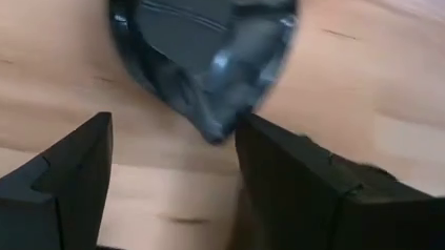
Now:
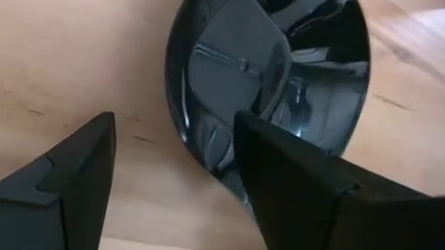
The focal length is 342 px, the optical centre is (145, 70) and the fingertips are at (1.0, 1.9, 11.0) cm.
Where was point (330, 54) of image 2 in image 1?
out of view
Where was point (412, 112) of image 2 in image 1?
[362, 42]
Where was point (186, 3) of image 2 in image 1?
out of view
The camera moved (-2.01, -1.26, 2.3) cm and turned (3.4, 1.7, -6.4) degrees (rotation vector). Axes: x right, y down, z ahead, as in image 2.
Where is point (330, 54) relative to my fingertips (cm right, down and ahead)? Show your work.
Match in image 1: out of view, so can't triangulate
Depth ~ 12.6 cm
Right of the camera = (x - centre x) * depth / focal length = (330 - 145) * 12.6 / 342 = 6.8 cm
Down from the camera = (y - centre y) * depth / focal length = (54 - 70) * 12.6 / 342 = -0.6 cm
Offset = (right, down, depth) - fingertips = (6.8, -0.6, 12.6) - (1.0, 1.9, 11.0) = (5.8, -2.5, 1.6) cm
Between the fingers? no
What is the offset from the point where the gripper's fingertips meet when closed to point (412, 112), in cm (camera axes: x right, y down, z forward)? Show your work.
Match in image 1: (362, 42)
Lens distortion: small
Without the rotation = (362, 42) rotated by (-3.4, -1.7, 6.4) degrees = (348, 86)
Parallax in x = 348 - 412 = -64 px
Pixels from centre = 348 - 145 = 203 px
Depth = (focal length * move right - pixels from centre * move ahead) / parallax = (342 * (-2.01) - 203 * 2.3) / (-64) = (-687.42 - 466.9) / (-64) = -1154.32 / (-64) = 18.0 cm
Right of the camera ~ 14.3 cm
Down from the camera ~ 2.3 cm
Offset = (right, down, depth) - fingertips = (14.3, 2.3, 18.0) - (1.0, 1.9, 11.0) = (13.3, 0.4, 7.0) cm
Between the fingers? no
